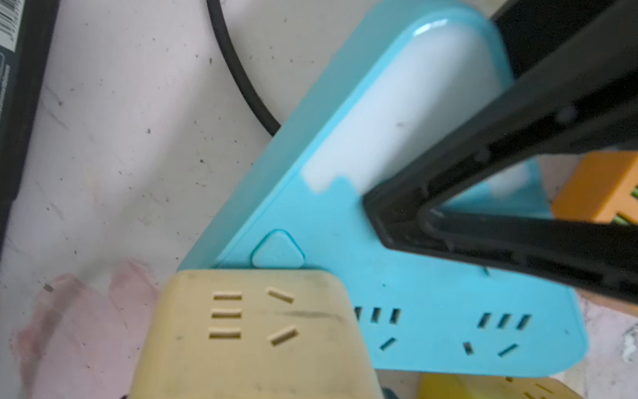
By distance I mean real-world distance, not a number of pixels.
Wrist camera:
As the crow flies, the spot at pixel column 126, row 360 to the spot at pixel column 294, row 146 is 17.2cm.
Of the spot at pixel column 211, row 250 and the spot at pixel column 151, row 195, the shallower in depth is the spot at pixel column 211, row 250.
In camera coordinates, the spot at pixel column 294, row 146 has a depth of 10.2cm.
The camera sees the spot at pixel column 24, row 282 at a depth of 19.0cm.
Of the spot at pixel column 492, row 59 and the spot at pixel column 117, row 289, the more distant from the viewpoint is the spot at pixel column 117, row 289.
